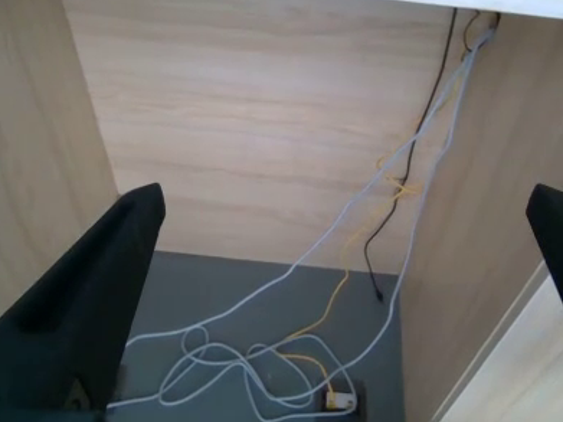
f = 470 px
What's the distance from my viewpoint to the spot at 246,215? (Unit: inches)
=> 45.8 inches.
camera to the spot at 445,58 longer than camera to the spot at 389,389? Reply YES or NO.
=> NO.
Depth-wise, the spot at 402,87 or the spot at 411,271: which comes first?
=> The spot at 402,87.
